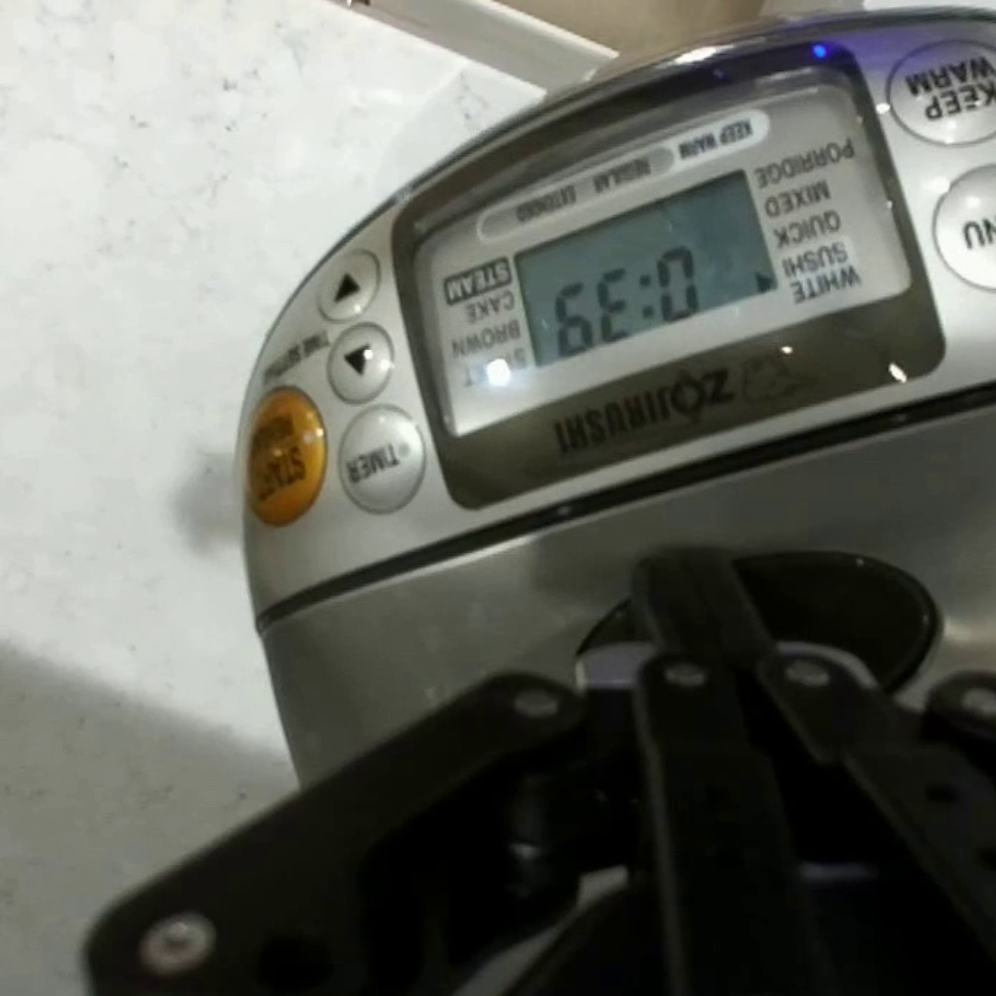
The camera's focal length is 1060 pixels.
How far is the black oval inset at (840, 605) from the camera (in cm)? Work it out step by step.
Physical size ~ 3.2 cm
Edge pixels: (740, 558), (929, 647)
Size in pixels = sqrt((929 - 740)**2 + (647 - 558)**2) = 209 px
Distance from the camera = focal length * physical size / size in pixels = 1060 * 3.2 / 209 = 16.2 cm
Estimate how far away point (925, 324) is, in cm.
16.5
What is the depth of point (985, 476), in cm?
16.3
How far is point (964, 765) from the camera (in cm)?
10.2
